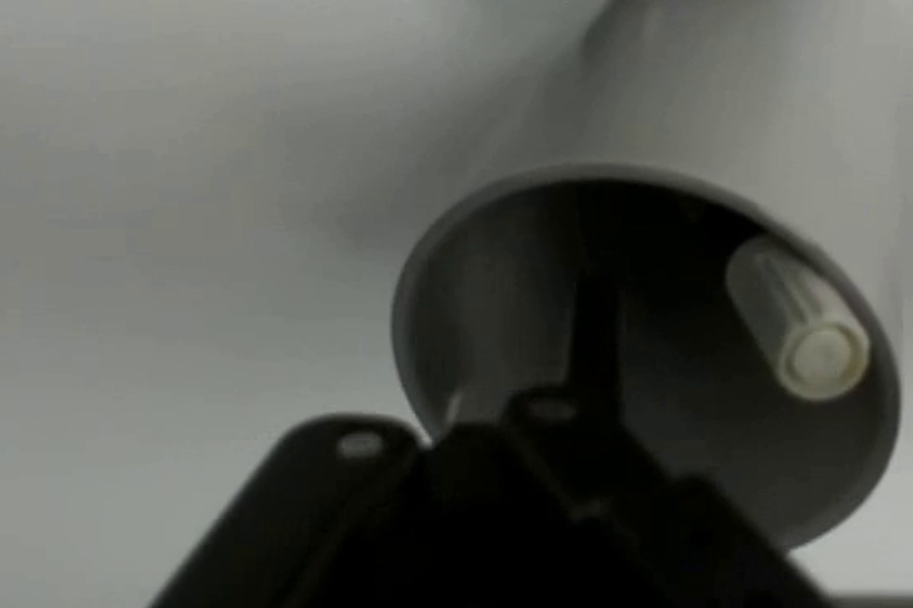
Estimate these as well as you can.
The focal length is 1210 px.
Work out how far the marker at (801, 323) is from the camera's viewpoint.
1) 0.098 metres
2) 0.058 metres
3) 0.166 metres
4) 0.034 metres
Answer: 3) 0.166 metres
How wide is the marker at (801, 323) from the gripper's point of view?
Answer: 0.013 metres
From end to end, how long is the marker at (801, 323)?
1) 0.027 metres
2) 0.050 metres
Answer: 1) 0.027 metres
